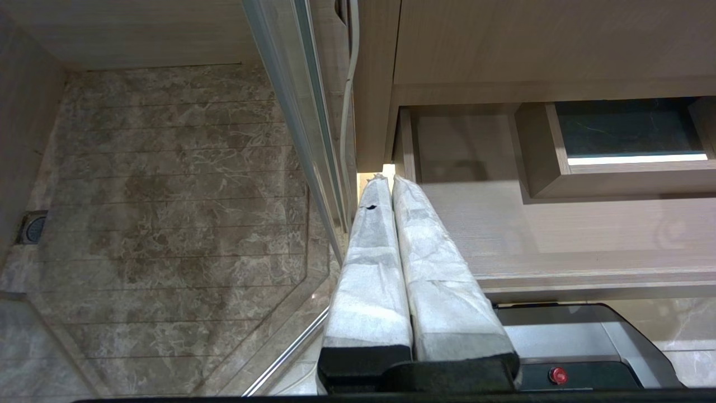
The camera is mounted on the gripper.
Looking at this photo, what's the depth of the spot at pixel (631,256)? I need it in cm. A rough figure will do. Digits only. 18
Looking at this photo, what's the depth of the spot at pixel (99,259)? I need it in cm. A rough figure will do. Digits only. 25
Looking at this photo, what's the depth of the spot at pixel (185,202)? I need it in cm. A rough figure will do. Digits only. 26
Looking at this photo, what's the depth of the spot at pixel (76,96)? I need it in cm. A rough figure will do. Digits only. 30
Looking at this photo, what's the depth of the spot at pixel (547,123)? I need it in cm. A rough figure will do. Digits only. 17
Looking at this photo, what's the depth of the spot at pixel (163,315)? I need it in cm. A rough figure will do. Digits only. 24
